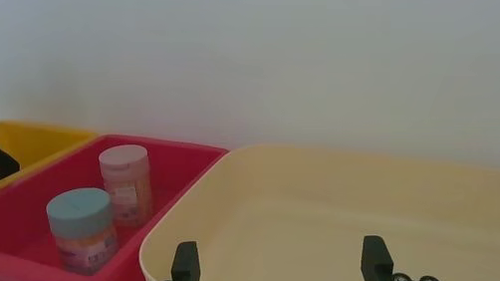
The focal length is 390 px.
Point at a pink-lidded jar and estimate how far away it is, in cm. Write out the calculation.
Location: (125, 163)
Endpoints: (121, 145), (135, 227)
Size in the image = √((135 - 121)² + (227 - 145)²) = 83 px
Real size ≈ 9.0 cm
Depth = focal length × real size / size in the image = 390 × 9.0 / 83 = 42.3 cm
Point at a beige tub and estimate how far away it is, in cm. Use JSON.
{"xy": [279, 216], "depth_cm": 45.2}
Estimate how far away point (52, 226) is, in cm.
31.0
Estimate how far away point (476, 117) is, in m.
0.394
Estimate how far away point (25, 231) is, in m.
0.394
